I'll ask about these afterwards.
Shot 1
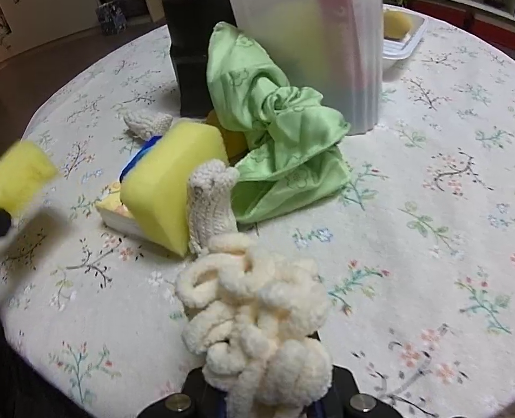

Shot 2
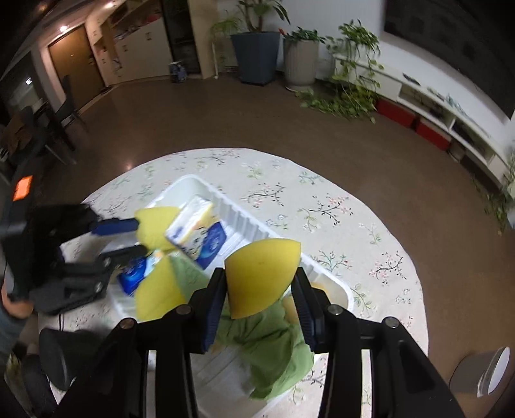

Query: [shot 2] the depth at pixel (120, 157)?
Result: 115.1 centimetres from the camera.
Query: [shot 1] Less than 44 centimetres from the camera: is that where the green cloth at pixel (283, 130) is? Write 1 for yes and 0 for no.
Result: 1
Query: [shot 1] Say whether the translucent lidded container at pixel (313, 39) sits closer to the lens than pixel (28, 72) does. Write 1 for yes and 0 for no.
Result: 1
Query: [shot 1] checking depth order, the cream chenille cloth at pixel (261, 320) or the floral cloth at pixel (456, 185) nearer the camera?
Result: The cream chenille cloth is closer to the camera.
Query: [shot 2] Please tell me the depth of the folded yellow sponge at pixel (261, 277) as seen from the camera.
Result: About 10.5 centimetres.
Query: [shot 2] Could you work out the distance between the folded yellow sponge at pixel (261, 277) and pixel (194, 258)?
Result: About 10.5 centimetres apart.
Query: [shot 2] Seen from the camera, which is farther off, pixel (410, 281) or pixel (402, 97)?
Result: That would be pixel (402, 97).
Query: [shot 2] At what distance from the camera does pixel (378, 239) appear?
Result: About 22.7 centimetres.
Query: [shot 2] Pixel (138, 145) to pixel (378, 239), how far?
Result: approx 154.2 centimetres
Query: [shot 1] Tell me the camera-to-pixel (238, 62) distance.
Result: I'd estimate 19.8 centimetres.
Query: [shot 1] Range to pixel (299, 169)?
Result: I'd say 18.3 centimetres.
